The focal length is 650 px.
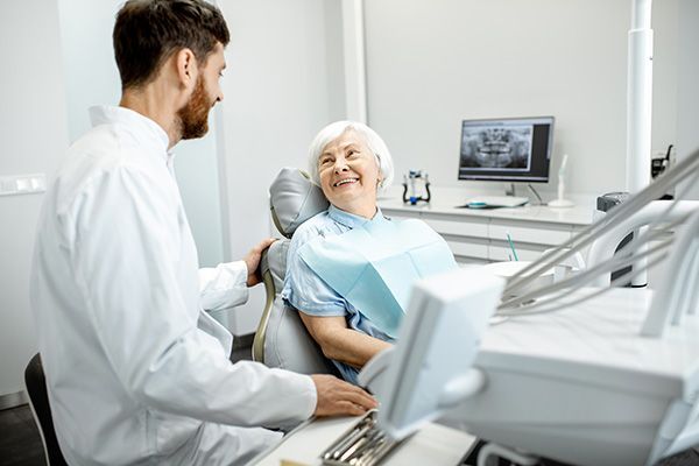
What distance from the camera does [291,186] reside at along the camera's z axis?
1.95 m

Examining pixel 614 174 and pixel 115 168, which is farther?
pixel 614 174

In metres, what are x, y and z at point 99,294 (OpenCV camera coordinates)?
(-0.42, 0.10, 1.08)

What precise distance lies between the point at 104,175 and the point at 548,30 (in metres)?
3.22

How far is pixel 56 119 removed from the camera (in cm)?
319

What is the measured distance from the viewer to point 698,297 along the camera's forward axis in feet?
2.65

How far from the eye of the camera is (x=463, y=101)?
4211mm

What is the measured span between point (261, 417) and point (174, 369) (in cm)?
18

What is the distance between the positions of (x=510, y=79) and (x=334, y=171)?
7.79 feet

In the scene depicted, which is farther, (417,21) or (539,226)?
(417,21)

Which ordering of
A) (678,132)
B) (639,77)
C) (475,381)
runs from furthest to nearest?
(678,132) → (639,77) → (475,381)

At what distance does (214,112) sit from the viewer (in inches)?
159

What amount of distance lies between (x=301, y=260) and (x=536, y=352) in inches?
45.3

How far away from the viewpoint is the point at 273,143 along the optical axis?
4.27 m

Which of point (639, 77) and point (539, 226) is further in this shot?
point (539, 226)

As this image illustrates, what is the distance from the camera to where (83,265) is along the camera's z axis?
3.60 feet

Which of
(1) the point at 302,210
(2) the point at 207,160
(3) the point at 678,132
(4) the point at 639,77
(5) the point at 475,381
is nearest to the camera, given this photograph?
(5) the point at 475,381

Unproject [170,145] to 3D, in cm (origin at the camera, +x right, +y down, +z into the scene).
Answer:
(-40, -19, 143)

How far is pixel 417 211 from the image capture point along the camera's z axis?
3.93 meters

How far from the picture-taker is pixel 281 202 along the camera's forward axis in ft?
6.36

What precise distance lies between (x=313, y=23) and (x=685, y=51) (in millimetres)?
2429

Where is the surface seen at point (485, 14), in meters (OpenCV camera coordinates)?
(0.84, -1.36, 4.01)

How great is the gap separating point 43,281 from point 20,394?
2.45 metres
